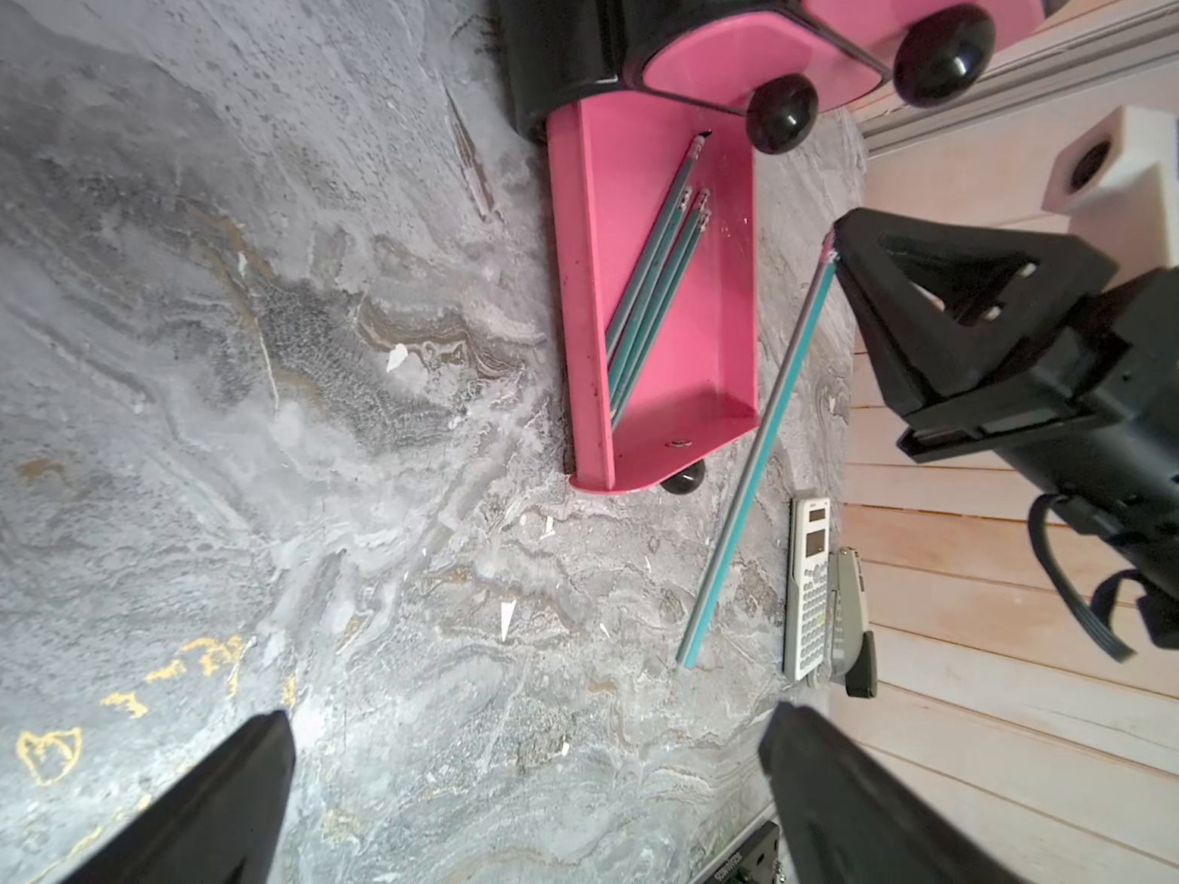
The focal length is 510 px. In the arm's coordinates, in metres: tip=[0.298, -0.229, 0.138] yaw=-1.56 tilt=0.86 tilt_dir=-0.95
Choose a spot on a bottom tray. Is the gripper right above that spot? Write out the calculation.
Bottom tray: at (583, 330)
Where the gripper would land: (295, 583)
Gap right in the picture ≈ 0.121 m
Gap up in the picture ≈ 0.095 m
Picture right, in the arm's axes = (cos(yaw), sin(yaw)) = (cos(-1.56), sin(-1.56)) = (0.011, -1.000)
Picture up, in the arm's axes = (-sin(yaw), cos(yaw)) = (1.000, 0.011)
Move = gap right · picture right + gap up · picture up = 0.121 · (0.011, -1.000) + 0.095 · (1.000, 0.011) = (0.096, -0.120) m
Target = tip + move = (0.298, -0.229) + (0.096, -0.120) = (0.394, -0.349) m
Length of the move = √(0.096² + (-0.120)²) = 0.154 m
Lined up (within 0.02 m)? 0.154 ≥ 0.02, so no
